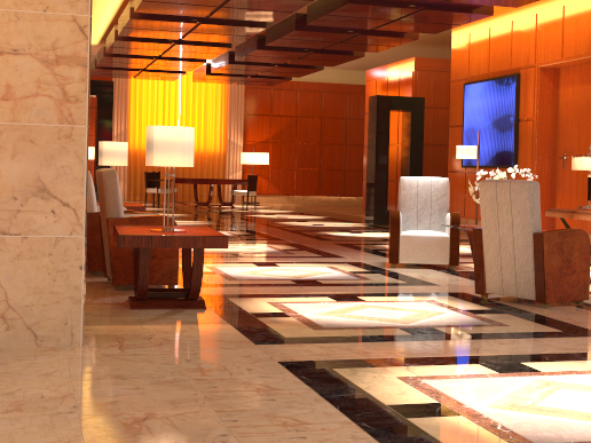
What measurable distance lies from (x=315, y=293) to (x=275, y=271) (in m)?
1.74

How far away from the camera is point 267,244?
44.6 feet

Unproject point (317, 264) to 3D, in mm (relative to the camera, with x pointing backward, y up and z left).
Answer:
(-10761, -458, -239)

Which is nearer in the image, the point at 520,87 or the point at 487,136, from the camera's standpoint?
the point at 520,87

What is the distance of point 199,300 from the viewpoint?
729 cm

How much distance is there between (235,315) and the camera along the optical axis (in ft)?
22.6

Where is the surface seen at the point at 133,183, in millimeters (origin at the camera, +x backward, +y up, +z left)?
(-29613, 1103, 4677)

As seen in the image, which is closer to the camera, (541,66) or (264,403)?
(264,403)

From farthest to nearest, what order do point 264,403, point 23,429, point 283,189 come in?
point 283,189 > point 264,403 > point 23,429

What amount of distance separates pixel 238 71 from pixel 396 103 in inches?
216

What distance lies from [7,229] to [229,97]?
24.9 meters

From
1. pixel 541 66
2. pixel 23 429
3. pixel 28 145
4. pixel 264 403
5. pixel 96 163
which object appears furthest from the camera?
pixel 96 163

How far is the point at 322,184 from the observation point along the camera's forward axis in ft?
102

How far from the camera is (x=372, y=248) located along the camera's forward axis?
13.2 meters

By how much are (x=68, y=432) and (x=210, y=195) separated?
21479 millimetres

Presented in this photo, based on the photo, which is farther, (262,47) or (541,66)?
(262,47)

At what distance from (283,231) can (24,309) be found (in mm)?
11097

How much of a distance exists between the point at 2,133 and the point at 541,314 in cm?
397

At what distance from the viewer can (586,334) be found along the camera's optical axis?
636 cm

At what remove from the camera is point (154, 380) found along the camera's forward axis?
15.5 feet

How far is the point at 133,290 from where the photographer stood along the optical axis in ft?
26.8

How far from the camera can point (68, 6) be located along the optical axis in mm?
5471

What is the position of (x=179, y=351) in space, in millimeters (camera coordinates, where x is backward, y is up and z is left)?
(-5477, -694, 617)
